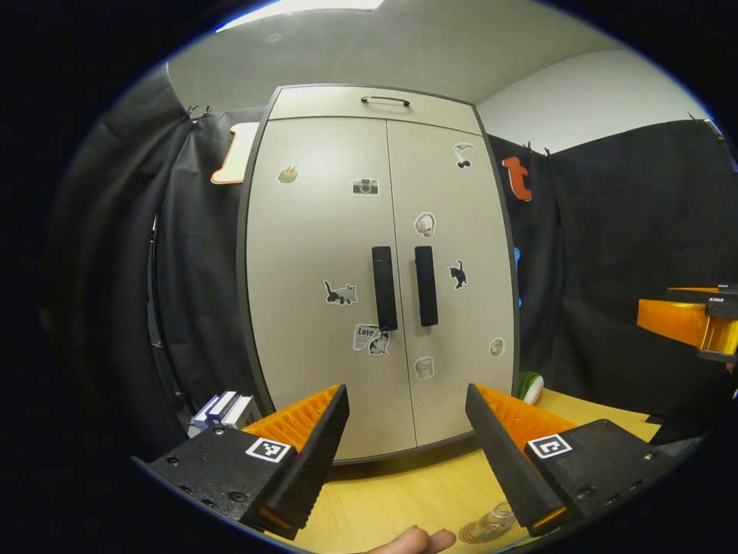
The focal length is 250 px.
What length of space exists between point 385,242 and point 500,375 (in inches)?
14.78

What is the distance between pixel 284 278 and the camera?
1.181 ft

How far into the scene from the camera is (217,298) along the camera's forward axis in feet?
2.116

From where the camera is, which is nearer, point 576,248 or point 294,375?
point 294,375

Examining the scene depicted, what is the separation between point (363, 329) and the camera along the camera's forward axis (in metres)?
0.372

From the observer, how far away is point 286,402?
0.350 metres

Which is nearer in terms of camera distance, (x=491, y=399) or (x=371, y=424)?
(x=491, y=399)

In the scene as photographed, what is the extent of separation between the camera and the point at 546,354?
0.880m

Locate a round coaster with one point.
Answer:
(469,533)

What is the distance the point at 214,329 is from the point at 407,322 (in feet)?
1.985

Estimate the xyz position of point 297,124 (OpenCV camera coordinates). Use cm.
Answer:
(-15.0, -33.0, 37.4)

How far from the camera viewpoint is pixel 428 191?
40.3 centimetres

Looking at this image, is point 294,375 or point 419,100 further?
point 419,100

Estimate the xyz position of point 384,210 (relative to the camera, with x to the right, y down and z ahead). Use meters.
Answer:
(0.023, -0.122, 0.384)

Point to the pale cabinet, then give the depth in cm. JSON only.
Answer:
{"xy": [375, 253], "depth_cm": 36.5}

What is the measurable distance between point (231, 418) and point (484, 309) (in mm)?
581

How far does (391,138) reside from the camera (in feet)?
1.305

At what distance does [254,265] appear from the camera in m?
0.355

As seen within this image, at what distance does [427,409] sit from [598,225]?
1049mm
